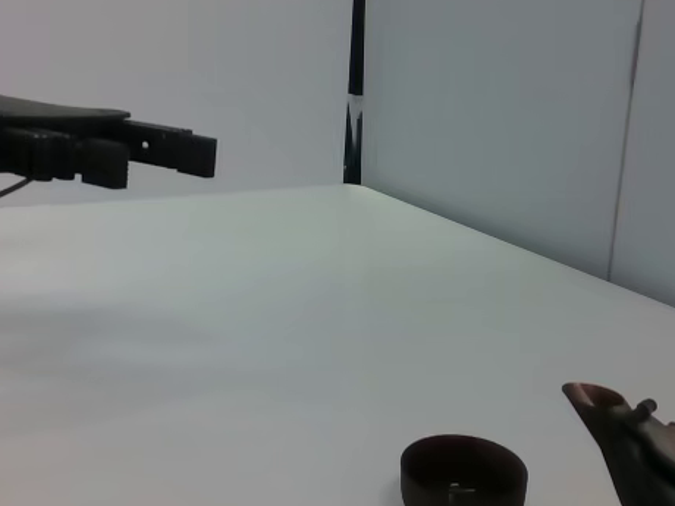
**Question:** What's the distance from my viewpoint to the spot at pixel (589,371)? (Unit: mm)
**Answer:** The depth is 536 mm.

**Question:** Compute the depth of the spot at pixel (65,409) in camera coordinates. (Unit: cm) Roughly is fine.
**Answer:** That's 45 cm.

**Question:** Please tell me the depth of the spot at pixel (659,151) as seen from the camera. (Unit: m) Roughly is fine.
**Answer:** About 0.66 m.

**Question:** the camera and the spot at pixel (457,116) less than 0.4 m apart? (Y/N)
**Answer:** N

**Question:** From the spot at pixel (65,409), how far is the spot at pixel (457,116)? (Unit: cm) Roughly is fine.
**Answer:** Roughly 53 cm in a straight line.

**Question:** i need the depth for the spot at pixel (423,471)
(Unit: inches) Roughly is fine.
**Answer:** Estimated at 14 in.

